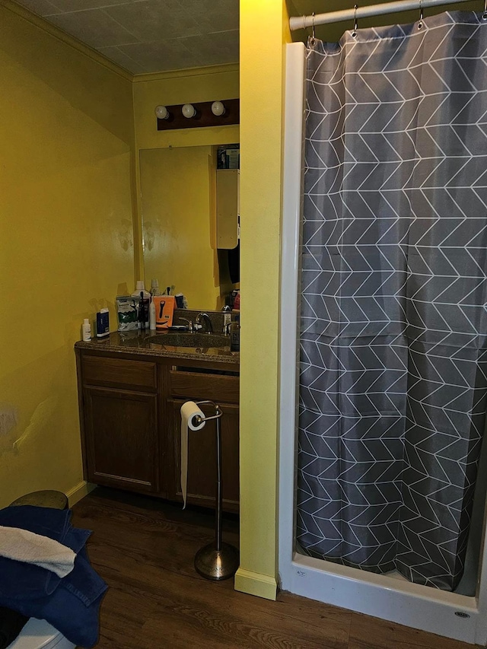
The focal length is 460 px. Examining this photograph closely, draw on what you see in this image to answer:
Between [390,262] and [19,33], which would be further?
[19,33]

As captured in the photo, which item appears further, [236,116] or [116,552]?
[236,116]

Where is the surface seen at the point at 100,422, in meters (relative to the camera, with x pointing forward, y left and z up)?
(2.41, 0.75, -0.51)

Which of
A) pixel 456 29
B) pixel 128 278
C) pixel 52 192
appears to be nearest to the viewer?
pixel 456 29

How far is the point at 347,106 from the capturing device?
1.52 meters

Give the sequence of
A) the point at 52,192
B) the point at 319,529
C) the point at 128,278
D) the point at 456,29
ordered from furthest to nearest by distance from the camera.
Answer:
the point at 128,278 > the point at 52,192 > the point at 319,529 > the point at 456,29

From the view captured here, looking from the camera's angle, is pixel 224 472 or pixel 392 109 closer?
pixel 392 109

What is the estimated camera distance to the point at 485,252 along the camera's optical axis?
145 centimetres

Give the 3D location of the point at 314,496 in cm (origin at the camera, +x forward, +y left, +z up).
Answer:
(181, -28, -67)

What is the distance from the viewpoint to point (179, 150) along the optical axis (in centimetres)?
267

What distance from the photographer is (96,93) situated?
2.41 metres

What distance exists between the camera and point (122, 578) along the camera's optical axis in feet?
6.32

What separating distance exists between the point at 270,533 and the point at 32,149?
1914mm

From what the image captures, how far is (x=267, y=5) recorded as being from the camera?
149cm

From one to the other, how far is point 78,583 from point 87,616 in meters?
0.08

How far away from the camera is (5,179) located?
1.93 m

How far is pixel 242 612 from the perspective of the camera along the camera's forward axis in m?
1.76

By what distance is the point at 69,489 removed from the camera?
241cm

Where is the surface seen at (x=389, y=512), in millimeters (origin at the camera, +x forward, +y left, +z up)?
(1745, -550, -710)

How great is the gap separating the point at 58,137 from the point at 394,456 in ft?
6.69

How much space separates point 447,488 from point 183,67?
7.89 ft

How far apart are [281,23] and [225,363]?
52.1 inches

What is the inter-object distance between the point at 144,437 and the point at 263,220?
130cm
